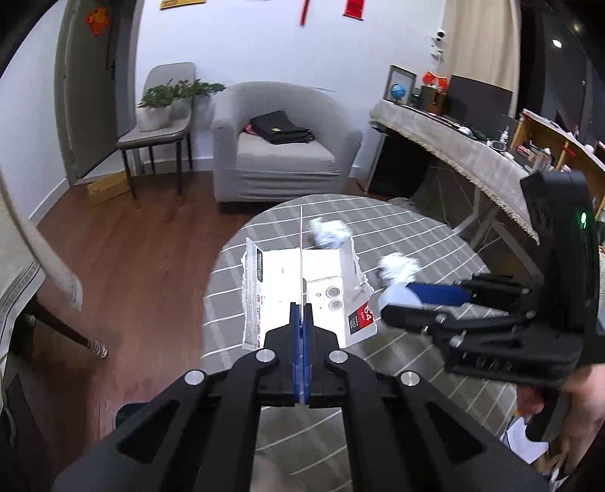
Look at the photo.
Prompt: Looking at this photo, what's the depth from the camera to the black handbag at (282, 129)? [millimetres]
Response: 1128mm

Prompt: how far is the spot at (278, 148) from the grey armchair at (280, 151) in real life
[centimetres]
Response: 4.6cm

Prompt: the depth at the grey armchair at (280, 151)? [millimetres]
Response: 1018mm

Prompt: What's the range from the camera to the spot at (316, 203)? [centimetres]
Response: 40.0cm

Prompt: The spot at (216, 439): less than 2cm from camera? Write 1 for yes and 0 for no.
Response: 0

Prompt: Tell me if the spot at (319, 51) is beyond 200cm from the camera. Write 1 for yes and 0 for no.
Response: 0

